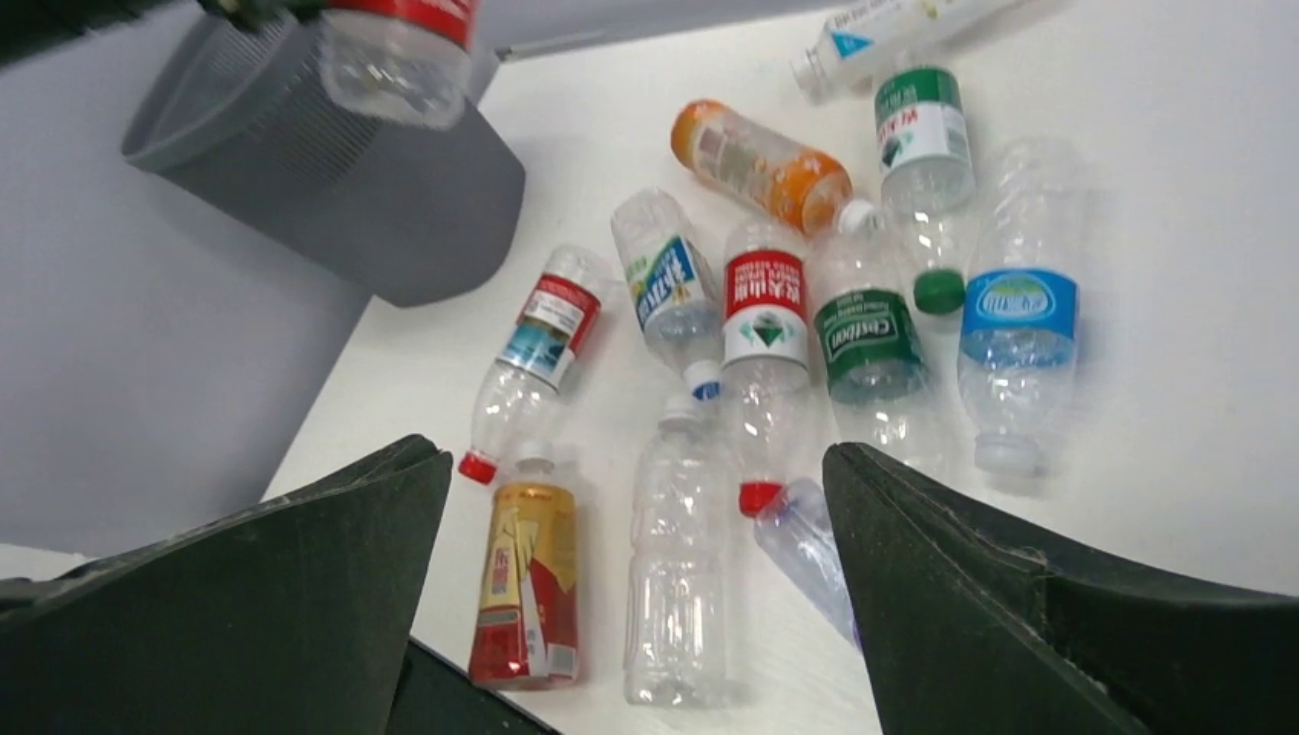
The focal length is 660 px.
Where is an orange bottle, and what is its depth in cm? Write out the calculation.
Pixel: (737, 153)
Opposite edges: (743, 197), (775, 133)
Size in pixels = sqrt((775 - 743)^2 + (197 - 133)^2) = 72 px
Real size: about 5.4 cm
Distance from the camera = focal length * real size / size in pixels = 660 * 5.4 / 72 = 49.5 cm
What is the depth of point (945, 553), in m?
0.09
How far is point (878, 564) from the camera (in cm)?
11.5
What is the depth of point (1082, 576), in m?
0.07
